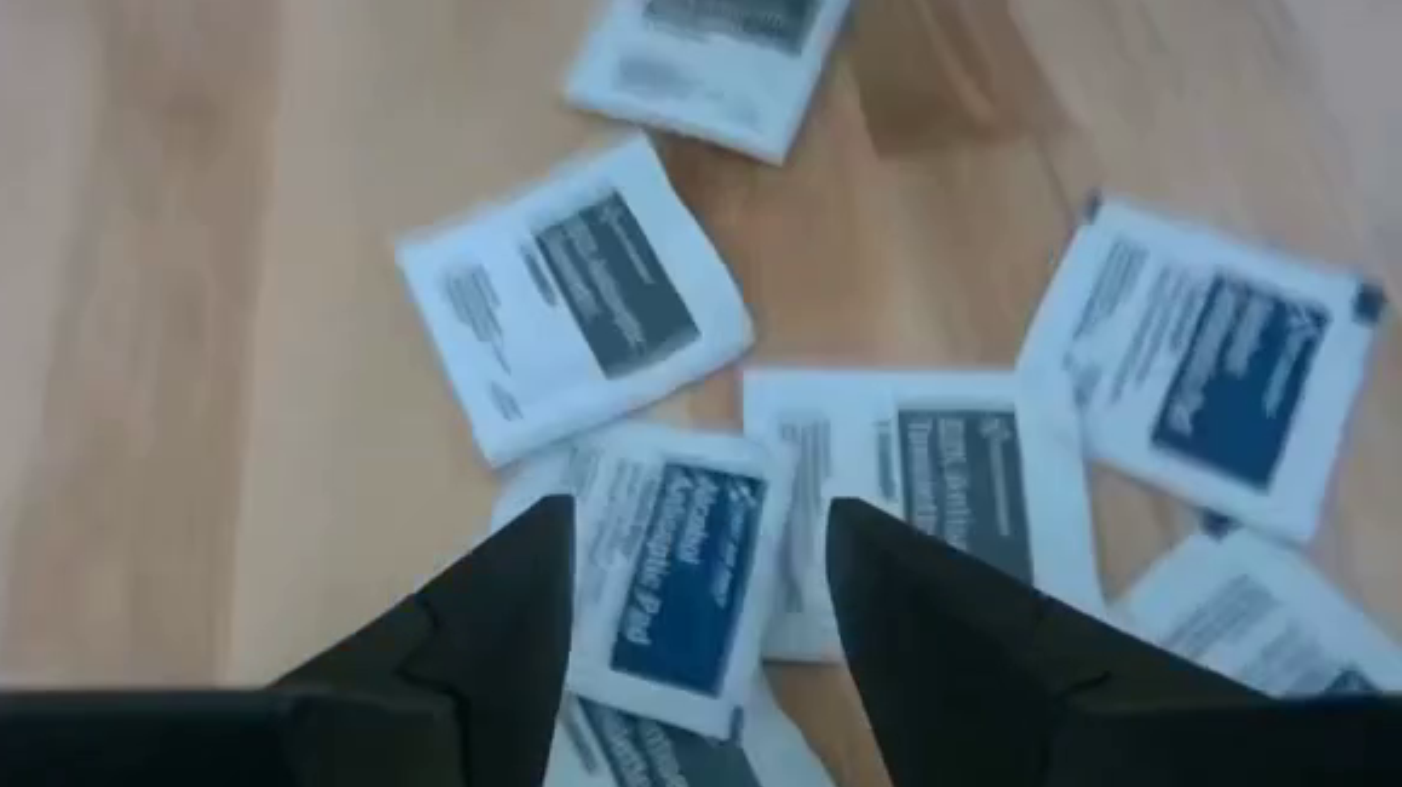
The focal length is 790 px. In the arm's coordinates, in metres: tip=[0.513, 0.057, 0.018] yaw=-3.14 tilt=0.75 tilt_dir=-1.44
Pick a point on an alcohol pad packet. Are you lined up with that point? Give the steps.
Alcohol pad packet: at (679, 490)
Spot straight below the gripper: (713, 558)
Offset right in the image ≈ -0.006 m
Offset up in the image ≈ 0.012 m
Image right, in the arm's axes = (cos(yaw), sin(yaw)) = (cos(-3.14), sin(-3.14)) = (-1.000, -0.002)
Image up, in the arm's axes = (-sin(yaw), cos(yaw)) = (0.002, -1.000)
Move = offset right * image right + offset up * image up = -0.006 * (-1.000, -0.002) + 0.012 * (0.002, -1.000) = (0.006, -0.012) m
Goal = tip + move = (0.513, 0.057) + (0.006, -0.012) = (0.519, 0.045) m
Distance to move = sqrt(0.006^2 + (-0.012)^2) = 0.013 m
Lined up (within 0.02 m)? 0.013 < 0.02, so yes
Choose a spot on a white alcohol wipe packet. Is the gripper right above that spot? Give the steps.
White alcohol wipe packet: at (575, 294)
Spot straight below the gripper: (713, 558)
Offset right in the image ≈ -0.025 m
Offset up in the image ≈ 0.051 m
Image right, in the arm's axes = (cos(yaw), sin(yaw)) = (cos(-3.14), sin(-3.14)) = (-1.000, -0.002)
Image up, in the arm's axes = (-sin(yaw), cos(yaw)) = (0.002, -1.000)
Move = offset right * image right + offset up * image up = -0.025 * (-1.000, -0.002) + 0.051 * (0.002, -1.000) = (0.025, -0.051) m
Goal = tip + move = (0.513, 0.057) + (0.025, -0.051) = (0.538, 0.006) m
Distance to move = sqrt(0.025^2 + (-0.051)^2) = 0.057 m
Lined up (within 0.02 m)? 0.057 >= 0.02, so no
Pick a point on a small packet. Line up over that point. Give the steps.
Small packet: at (1204, 337)
Spot straight below the gripper: (713, 558)
Offset right in the image ≈ 0.087 m
Offset up in the image ≈ 0.038 m
Image right, in the arm's axes = (cos(yaw), sin(yaw)) = (cos(-3.14), sin(-3.14)) = (-1.000, -0.002)
Image up, in the arm's axes = (-sin(yaw), cos(yaw)) = (0.002, -1.000)
Move = offset right * image right + offset up * image up = 0.087 * (-1.000, -0.002) + 0.038 * (0.002, -1.000) = (-0.087, -0.038) m
Goal = tip + move = (0.513, 0.057) + (-0.087, -0.038) = (0.426, 0.019) m
Distance to move = sqrt((-0.087)^2 + (-0.038)^2) = 0.095 m
Lined up already (within 0.02 m)? 0.095 >= 0.02, so no
